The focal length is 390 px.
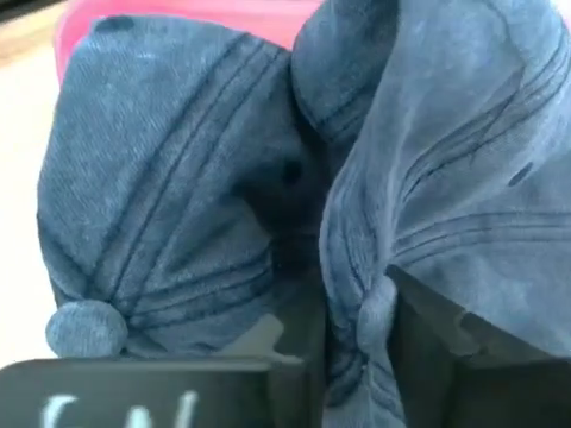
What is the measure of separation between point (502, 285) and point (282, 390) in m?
0.097

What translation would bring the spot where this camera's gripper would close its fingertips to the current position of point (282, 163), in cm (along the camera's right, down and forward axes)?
(-2.2, -3.5, 1.0)

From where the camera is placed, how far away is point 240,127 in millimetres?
110

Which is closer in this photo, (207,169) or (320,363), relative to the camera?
(320,363)

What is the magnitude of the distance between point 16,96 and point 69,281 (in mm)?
106

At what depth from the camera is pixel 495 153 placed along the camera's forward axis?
0.337 feet

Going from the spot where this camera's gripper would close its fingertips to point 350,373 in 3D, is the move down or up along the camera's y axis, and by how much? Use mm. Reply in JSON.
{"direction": "down", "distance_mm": 19}

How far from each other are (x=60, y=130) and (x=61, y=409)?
86mm

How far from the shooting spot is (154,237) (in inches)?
4.16

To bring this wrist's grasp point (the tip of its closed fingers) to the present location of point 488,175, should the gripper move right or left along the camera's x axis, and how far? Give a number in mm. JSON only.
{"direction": "right", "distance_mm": 37}

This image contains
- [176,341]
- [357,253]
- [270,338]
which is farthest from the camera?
[176,341]

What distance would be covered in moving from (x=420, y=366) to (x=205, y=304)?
0.209ft

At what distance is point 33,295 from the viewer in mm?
171

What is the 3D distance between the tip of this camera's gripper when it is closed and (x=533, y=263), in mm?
59

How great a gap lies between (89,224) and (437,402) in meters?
0.091

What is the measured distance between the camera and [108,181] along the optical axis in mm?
104

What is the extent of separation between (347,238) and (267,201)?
33mm

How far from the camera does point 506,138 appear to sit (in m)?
0.102

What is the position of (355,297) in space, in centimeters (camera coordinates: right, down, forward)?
(1.6, 2.0, 8.9)

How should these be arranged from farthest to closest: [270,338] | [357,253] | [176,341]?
1. [176,341]
2. [357,253]
3. [270,338]

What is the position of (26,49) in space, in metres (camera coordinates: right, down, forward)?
(-0.106, -0.068, 0.169)

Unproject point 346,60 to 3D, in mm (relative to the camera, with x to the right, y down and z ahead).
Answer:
(18, -44, 109)

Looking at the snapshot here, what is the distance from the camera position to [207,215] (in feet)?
0.360

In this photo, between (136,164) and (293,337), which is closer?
(293,337)

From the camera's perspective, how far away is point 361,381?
9.4 cm

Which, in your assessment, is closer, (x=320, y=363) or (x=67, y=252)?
(x=320, y=363)

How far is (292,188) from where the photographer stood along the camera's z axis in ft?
0.396
